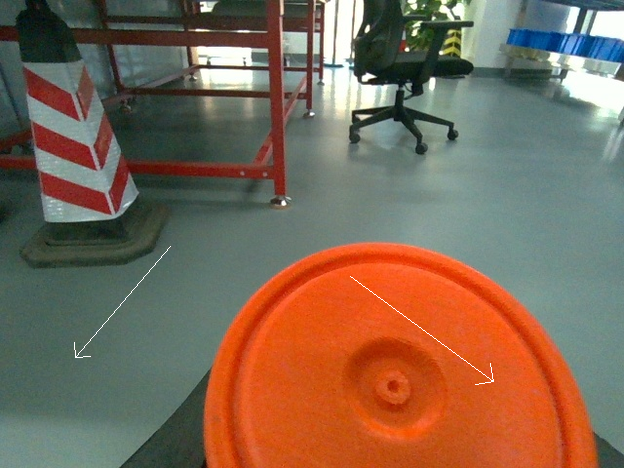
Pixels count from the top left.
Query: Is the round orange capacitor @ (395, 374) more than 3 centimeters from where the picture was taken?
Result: Yes
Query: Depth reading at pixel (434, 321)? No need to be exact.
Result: ~7 centimeters
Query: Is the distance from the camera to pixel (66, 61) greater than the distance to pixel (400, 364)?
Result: Yes
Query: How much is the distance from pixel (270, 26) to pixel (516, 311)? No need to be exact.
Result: ~128 centimeters
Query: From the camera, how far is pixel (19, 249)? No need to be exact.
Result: ~118 centimeters
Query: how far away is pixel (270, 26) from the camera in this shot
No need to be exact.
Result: ~116 centimeters
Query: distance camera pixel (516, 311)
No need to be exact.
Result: ~7 centimeters
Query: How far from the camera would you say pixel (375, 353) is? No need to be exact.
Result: ~7 centimeters
